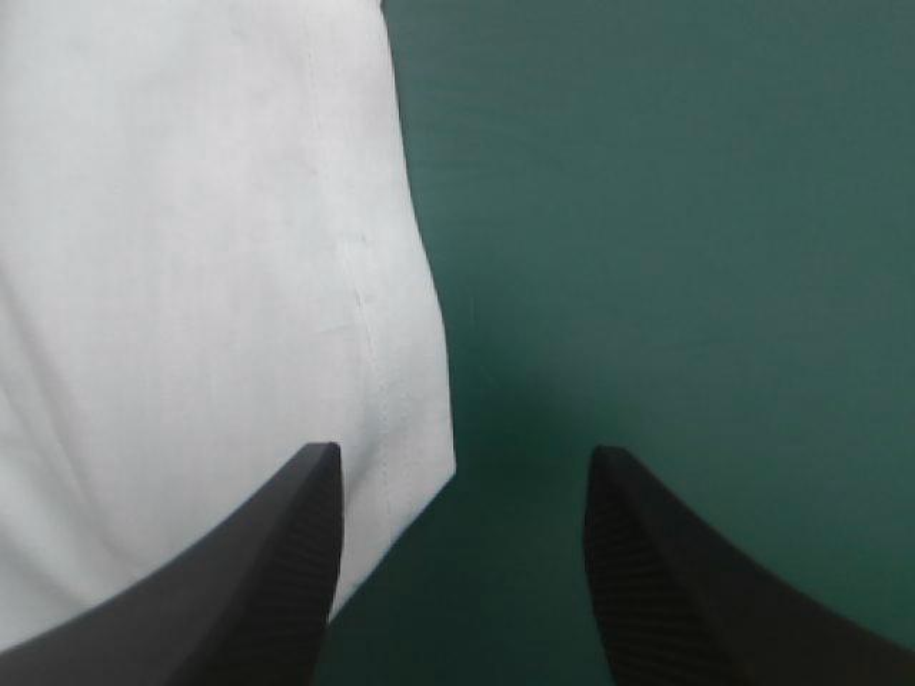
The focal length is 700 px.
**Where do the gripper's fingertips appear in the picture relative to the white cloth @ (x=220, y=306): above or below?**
Below.

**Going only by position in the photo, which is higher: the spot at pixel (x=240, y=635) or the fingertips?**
The fingertips.

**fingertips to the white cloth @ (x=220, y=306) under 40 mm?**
No.

